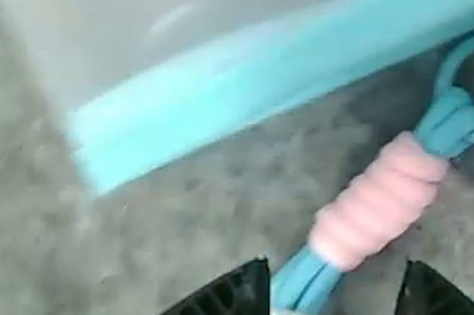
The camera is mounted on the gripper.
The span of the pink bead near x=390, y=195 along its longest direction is 3.5 centimeters.
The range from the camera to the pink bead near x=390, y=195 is 15.2 centimeters.
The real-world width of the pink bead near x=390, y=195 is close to 1.7 centimeters.
